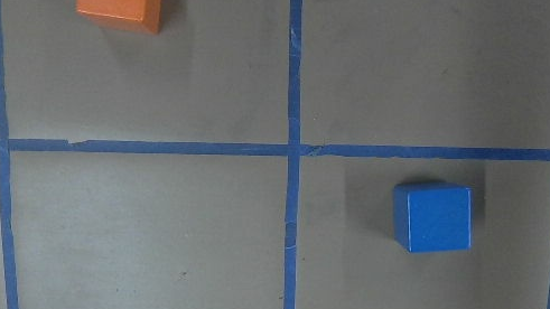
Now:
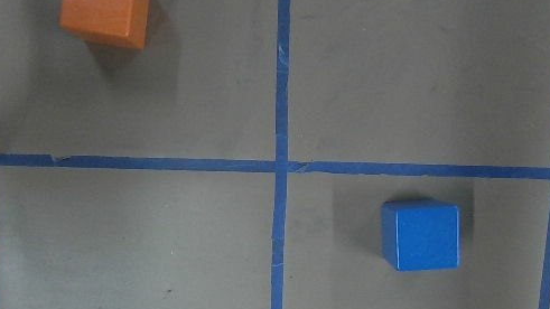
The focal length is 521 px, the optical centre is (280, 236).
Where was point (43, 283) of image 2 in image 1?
[61, 266]
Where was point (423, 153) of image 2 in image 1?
[435, 136]
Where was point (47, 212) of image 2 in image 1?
[64, 196]
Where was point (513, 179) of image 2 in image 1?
[525, 161]
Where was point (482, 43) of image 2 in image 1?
[494, 24]
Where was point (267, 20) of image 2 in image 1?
[279, 4]
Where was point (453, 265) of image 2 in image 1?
[464, 247]
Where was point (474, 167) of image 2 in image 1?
[486, 149]
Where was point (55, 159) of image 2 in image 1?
[72, 144]
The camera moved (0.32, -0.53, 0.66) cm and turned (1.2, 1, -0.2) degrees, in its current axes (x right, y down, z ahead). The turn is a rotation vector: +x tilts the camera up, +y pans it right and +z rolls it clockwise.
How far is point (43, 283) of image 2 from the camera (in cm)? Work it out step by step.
Match in image 1: (61, 266)
Lens distortion: small
Without the rotation = (61, 266) rotated by (-1.2, -1, 0.2) degrees = (50, 276)
Parallax in x = 50 - 43 = 7 px, too small to triangulate
Estimated depth ≈ 45.0 cm
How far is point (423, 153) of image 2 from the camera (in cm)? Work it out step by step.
Match in image 1: (435, 136)
Lens distortion: small
Without the rotation = (435, 136) rotated by (-1.2, -1, 0.2) degrees = (425, 148)
Parallax in y = 148 - 153 = -5 px, too small to triangulate
Estimated depth ≈ 44.1 cm
